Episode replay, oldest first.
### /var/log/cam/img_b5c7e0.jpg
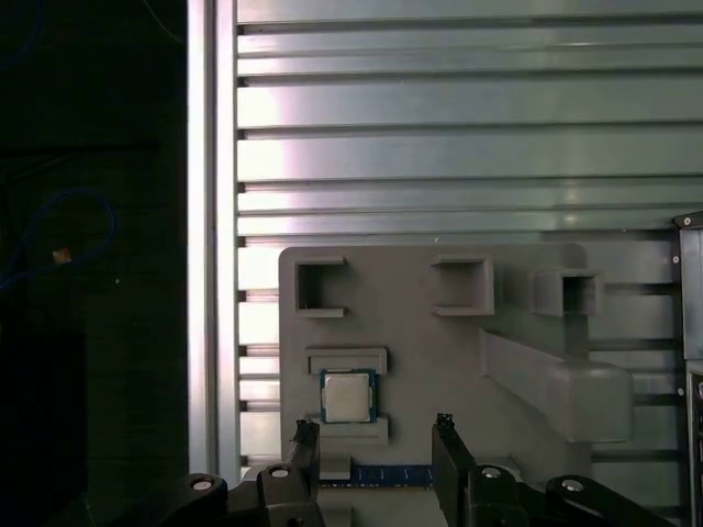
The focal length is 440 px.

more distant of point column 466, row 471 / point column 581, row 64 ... Point column 581, row 64
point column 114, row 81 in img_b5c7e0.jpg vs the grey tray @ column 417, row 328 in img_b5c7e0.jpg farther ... Point column 114, row 81 in img_b5c7e0.jpg
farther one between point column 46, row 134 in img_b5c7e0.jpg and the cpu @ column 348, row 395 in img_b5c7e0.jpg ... Point column 46, row 134 in img_b5c7e0.jpg
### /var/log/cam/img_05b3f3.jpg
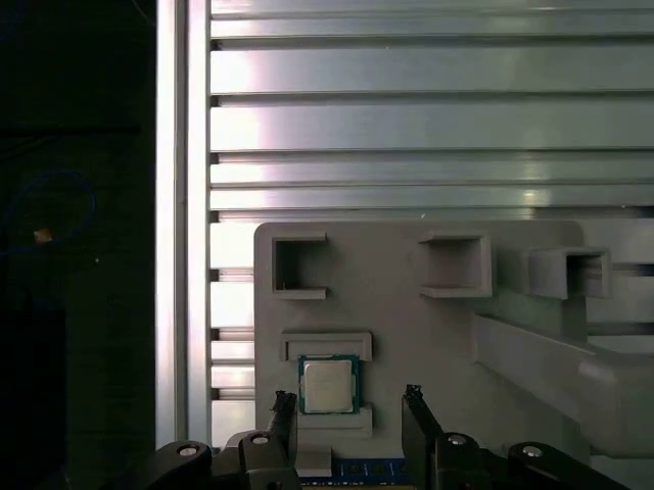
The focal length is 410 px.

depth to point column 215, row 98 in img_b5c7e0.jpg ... 32.7 centimeters
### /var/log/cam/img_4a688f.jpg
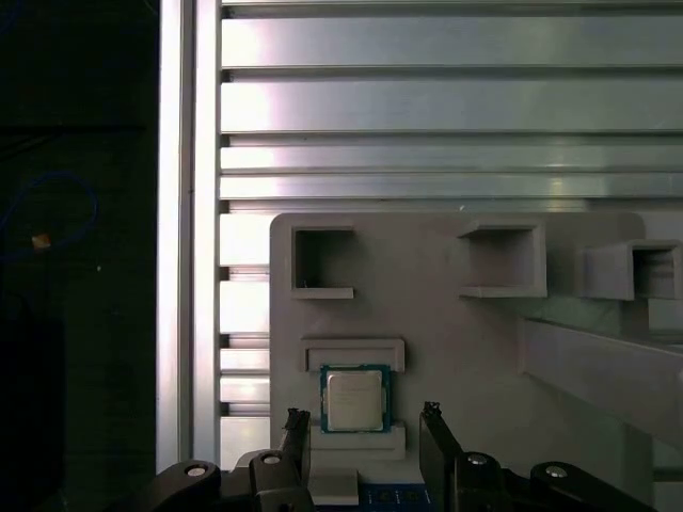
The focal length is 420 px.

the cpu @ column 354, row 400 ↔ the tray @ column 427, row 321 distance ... 6.0 centimeters
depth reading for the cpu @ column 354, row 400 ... 22.6 centimeters
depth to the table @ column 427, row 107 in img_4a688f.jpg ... 25.2 centimeters
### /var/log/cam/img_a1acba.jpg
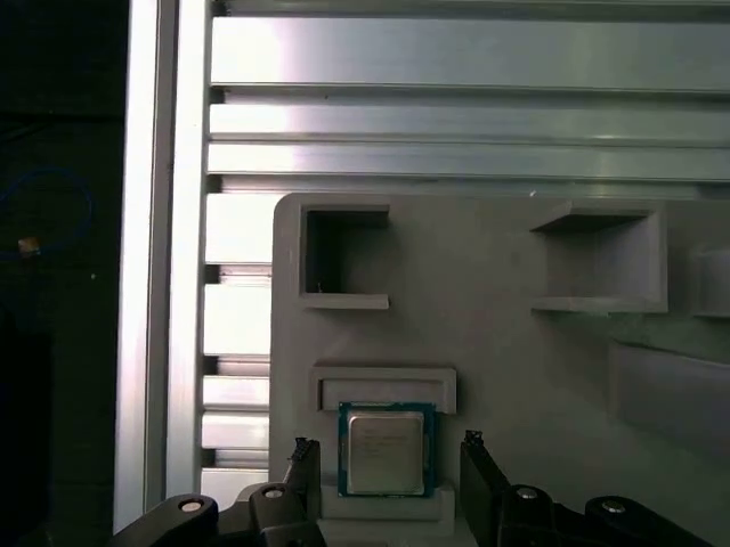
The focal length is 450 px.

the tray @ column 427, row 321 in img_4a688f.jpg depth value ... 24.1 centimeters
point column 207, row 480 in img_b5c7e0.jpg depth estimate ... 10.1 centimeters
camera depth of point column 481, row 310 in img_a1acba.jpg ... 18.8 centimeters
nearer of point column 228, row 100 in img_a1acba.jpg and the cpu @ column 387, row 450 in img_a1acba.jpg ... The cpu @ column 387, row 450 in img_a1acba.jpg
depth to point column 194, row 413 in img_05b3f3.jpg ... 27.1 centimeters
